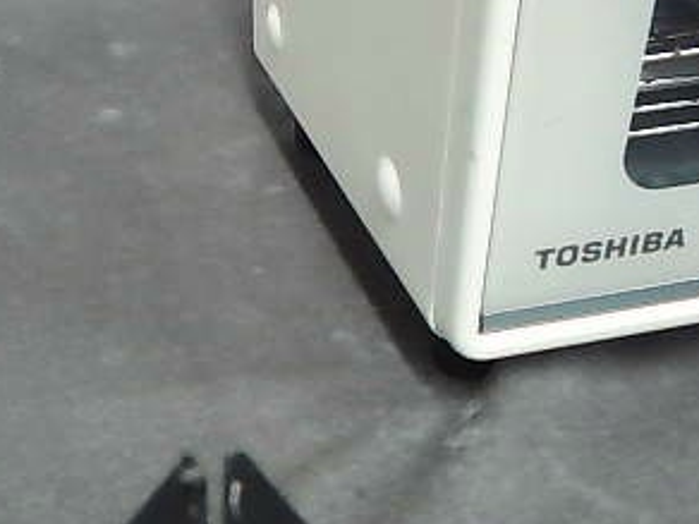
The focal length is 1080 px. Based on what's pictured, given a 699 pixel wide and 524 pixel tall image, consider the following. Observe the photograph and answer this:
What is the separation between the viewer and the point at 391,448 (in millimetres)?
300

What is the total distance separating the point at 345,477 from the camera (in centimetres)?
29.0

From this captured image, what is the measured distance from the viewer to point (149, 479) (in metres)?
0.285

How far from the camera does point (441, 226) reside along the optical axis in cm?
27.9

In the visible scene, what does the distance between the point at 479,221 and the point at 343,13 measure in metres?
0.093

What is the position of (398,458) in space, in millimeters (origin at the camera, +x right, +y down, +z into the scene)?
(13, 53, 297)

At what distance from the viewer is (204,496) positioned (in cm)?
10.5

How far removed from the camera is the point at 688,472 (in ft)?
0.982

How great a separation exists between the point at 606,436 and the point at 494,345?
44mm

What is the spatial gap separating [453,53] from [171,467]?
5.13 inches

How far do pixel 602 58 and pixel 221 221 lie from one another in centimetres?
17.8

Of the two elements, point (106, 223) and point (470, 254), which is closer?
point (470, 254)

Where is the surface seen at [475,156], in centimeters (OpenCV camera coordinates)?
(2.9, -2.5, 25.7)

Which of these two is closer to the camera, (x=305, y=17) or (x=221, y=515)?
(x=221, y=515)

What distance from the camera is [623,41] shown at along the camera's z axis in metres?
0.252

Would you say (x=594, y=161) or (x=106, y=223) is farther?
(x=106, y=223)

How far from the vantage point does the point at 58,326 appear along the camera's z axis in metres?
0.338

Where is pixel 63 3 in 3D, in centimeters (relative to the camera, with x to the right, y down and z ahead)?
(-15.4, -14.0, 57.2)

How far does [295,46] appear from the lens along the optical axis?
382 mm

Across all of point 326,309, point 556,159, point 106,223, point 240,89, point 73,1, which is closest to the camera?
point 556,159

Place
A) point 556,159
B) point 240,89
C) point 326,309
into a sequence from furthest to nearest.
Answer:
point 240,89 → point 326,309 → point 556,159

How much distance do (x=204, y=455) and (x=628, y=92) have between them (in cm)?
14.2

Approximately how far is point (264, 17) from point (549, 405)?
0.191 metres
